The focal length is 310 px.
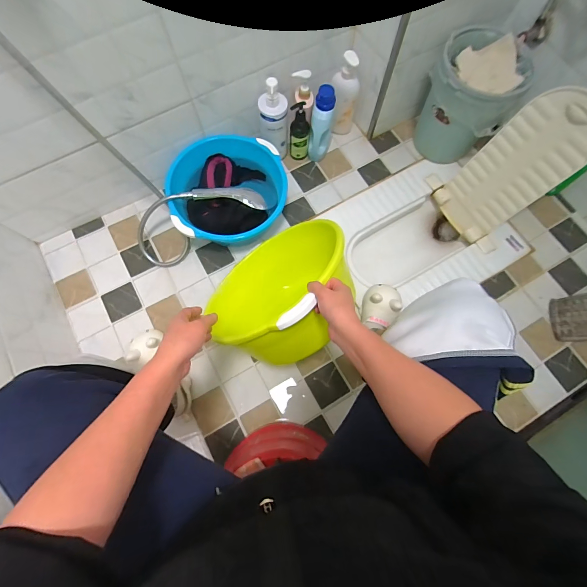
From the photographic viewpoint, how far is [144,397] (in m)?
0.35

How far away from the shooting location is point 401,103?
1.01 meters

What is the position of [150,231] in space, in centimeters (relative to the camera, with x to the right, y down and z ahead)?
(-44.4, -19.1, 95.5)

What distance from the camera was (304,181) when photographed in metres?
1.05

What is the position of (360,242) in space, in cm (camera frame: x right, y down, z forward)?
(21.9, -16.7, 100.2)

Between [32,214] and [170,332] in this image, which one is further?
[32,214]

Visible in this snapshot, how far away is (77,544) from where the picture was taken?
0.24 m

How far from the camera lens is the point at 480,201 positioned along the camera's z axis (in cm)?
98.6

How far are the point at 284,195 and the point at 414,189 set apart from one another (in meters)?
0.47

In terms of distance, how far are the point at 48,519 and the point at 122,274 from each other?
0.78 metres

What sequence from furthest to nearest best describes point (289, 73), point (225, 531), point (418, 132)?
point (418, 132)
point (289, 73)
point (225, 531)

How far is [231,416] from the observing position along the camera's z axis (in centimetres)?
82.0

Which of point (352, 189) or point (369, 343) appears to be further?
point (352, 189)

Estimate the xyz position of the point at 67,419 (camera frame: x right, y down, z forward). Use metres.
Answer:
(-0.280, 0.157, 0.383)

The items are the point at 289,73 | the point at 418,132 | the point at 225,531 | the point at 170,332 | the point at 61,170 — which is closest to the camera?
the point at 225,531

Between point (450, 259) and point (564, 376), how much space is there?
44.9cm

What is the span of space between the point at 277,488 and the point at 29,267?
0.91m

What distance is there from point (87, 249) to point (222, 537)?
0.96 meters

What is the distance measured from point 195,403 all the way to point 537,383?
937 millimetres

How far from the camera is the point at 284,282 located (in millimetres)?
836

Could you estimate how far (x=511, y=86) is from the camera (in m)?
0.84

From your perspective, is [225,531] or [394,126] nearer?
[225,531]

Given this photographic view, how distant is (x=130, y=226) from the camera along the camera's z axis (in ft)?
3.16
